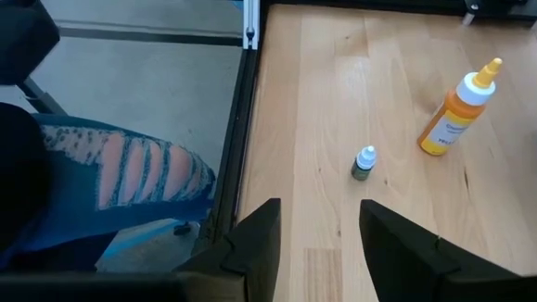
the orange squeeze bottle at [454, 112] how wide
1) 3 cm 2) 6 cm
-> 1
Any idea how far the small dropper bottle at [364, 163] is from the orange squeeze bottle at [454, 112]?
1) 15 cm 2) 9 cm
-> 2
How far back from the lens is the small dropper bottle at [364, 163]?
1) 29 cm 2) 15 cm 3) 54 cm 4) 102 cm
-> 1
